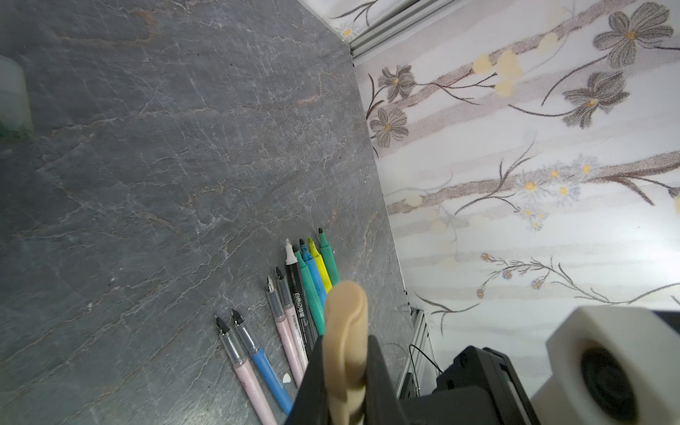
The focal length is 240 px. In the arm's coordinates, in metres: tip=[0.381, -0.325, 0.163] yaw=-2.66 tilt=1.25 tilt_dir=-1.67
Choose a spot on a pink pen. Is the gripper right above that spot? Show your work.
Pink pen: pixel (227, 335)
Going straight down, the gripper lands at: (158, 343)
Offset right in the image ≈ 0.048 m
Offset up in the image ≈ 0.003 m
Image right, in the arm's axes = (cos(yaw), sin(yaw)) = (cos(-2.66), sin(-2.66)) = (-0.886, -0.463)
Image up, in the arm's axes = (-sin(yaw), cos(yaw)) = (0.463, -0.886)
Move = offset right × image right + offset up × image up = 0.048 × (-0.886, -0.463) + 0.003 × (0.463, -0.886) = (-0.041, -0.025) m
Goal = tip + move = (0.381, -0.325) + (-0.041, -0.025) = (0.340, -0.350) m
Length of the move = √((-0.041)² + (-0.025)²) = 0.048 m
Lined up (within 0.02 m)? 0.048 ≥ 0.02, so no
